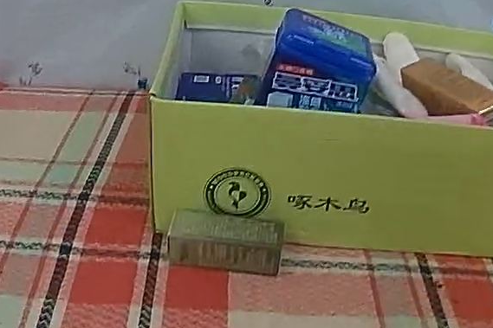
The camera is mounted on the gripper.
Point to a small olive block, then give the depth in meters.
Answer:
x=226, y=241, 0.334 m
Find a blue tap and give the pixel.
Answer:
I can't find the blue tap in this picture.
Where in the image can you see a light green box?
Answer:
x=380, y=189
